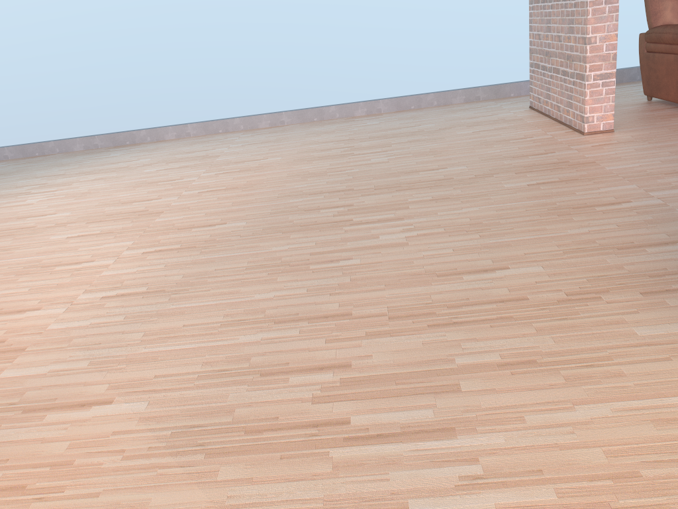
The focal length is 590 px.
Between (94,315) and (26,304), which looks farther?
(26,304)

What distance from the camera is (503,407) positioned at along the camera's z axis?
4.88ft

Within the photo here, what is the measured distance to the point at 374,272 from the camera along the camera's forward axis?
7.79 ft

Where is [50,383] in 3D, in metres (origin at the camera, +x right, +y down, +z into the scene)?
(-0.93, 0.41, 1.88)

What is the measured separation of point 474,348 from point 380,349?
0.28 metres

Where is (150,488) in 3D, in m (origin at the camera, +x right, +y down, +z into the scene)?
(-0.44, 0.55, 1.37)

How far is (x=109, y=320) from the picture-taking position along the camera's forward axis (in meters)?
2.27

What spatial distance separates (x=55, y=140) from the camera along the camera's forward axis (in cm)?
653

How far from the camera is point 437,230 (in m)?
2.73

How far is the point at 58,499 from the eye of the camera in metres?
1.38

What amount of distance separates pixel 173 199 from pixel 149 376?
226cm

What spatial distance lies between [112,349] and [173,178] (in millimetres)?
2708

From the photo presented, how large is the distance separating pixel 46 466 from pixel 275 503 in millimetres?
644

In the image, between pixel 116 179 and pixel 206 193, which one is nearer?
pixel 206 193

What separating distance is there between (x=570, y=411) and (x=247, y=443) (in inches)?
31.7

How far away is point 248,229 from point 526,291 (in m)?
1.57

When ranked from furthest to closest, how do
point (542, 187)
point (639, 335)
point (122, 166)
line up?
point (122, 166) > point (542, 187) > point (639, 335)

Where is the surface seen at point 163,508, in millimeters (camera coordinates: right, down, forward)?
(-392, 566, 1309)

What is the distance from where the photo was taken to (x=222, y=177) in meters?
4.35

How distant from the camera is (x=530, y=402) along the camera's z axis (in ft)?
4.89

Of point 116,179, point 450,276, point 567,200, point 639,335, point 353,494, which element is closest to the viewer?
point 353,494

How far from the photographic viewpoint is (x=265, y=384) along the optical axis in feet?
5.65

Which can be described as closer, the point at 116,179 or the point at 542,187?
the point at 542,187
